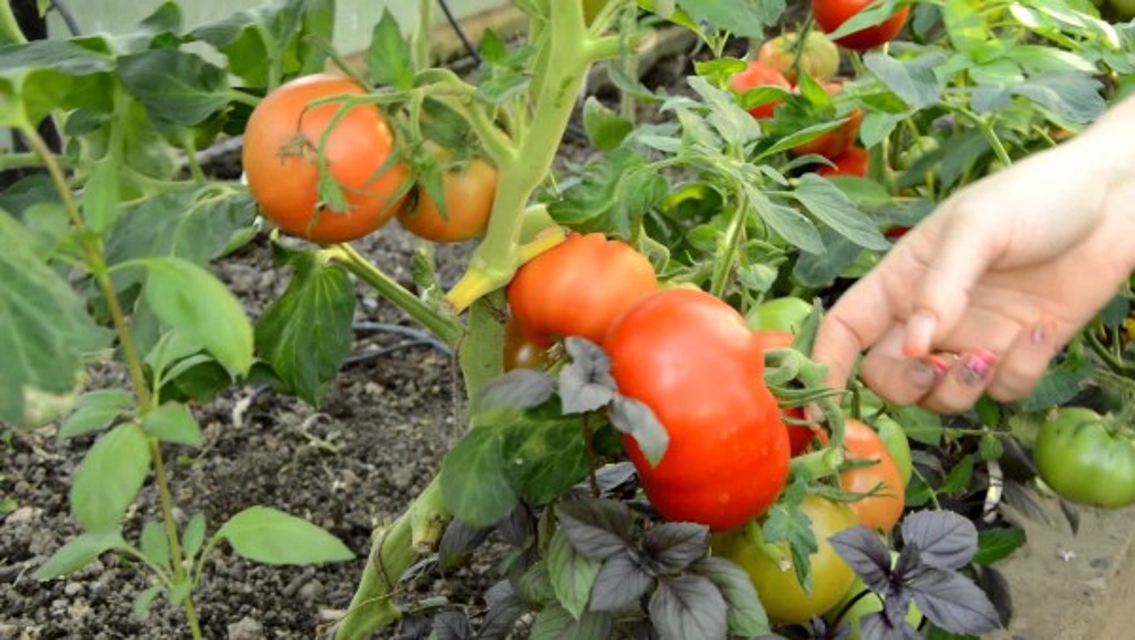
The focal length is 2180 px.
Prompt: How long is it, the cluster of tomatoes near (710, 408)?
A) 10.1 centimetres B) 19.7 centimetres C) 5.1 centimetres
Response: B) 19.7 centimetres

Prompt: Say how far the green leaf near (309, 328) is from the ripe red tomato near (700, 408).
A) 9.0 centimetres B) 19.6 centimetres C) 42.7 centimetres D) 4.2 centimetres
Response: B) 19.6 centimetres

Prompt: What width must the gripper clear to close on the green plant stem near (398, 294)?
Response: 0.9 centimetres.

